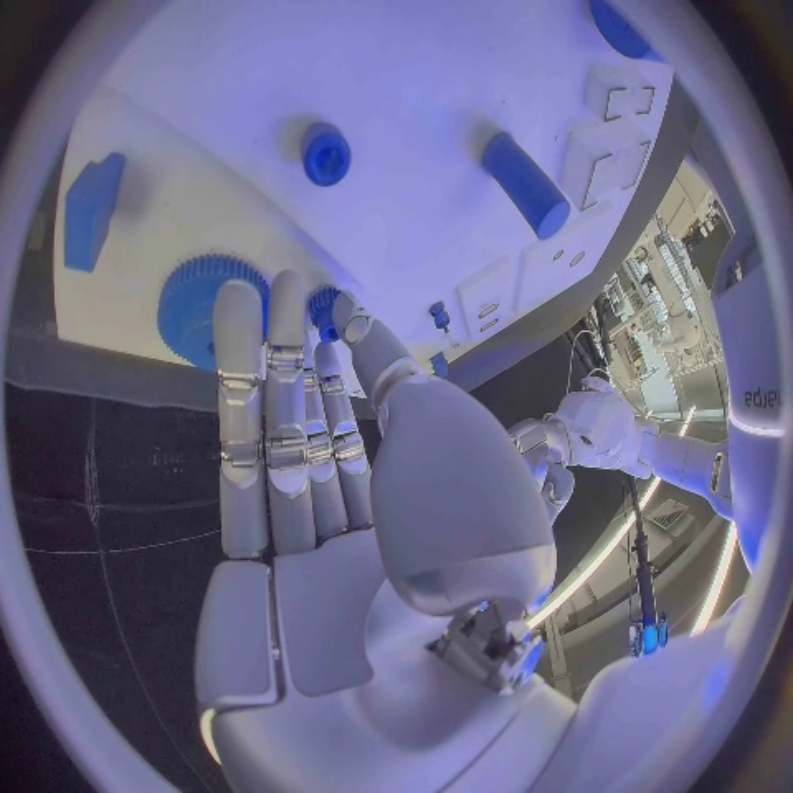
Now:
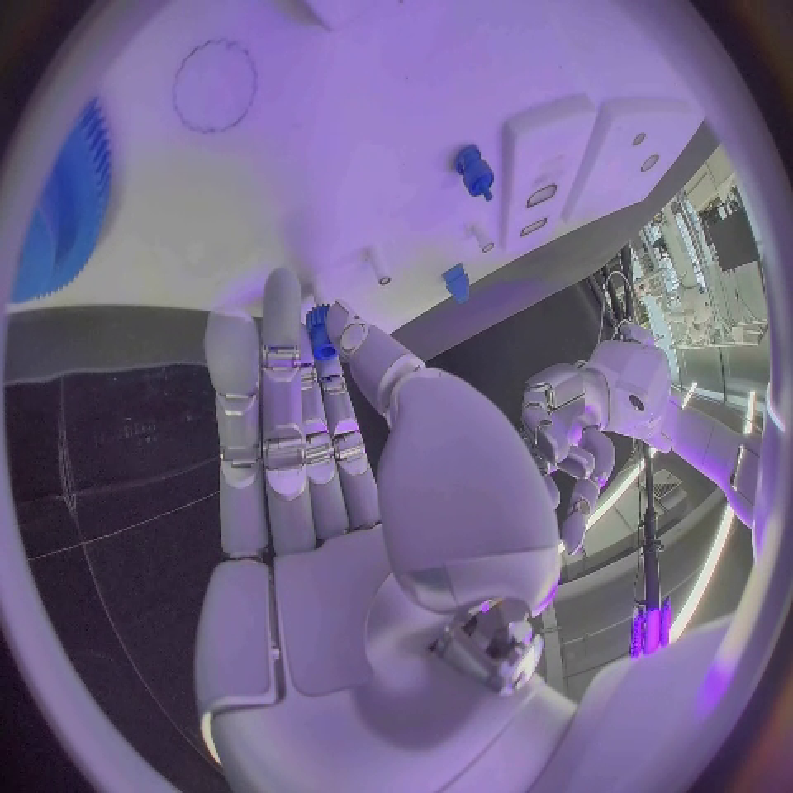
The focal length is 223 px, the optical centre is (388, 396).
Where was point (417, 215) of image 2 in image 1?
[409, 336]
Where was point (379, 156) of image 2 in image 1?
[389, 317]
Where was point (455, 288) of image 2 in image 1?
[438, 367]
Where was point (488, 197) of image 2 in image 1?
[446, 330]
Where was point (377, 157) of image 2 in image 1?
[389, 318]
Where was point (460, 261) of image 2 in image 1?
[440, 351]
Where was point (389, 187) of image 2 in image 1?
[394, 327]
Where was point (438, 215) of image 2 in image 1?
[422, 333]
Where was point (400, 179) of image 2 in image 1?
[400, 323]
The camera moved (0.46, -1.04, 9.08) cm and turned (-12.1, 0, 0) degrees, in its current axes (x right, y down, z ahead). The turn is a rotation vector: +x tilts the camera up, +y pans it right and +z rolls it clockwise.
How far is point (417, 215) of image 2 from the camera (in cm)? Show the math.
Match in image 1: (409, 336)
Lens distortion: too large to triangulate
Depth by eye ≈ 10.7 cm
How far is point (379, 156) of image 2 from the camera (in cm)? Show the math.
Match in image 1: (389, 317)
Lens distortion: too large to triangulate
Depth by eye ≈ 6.7 cm
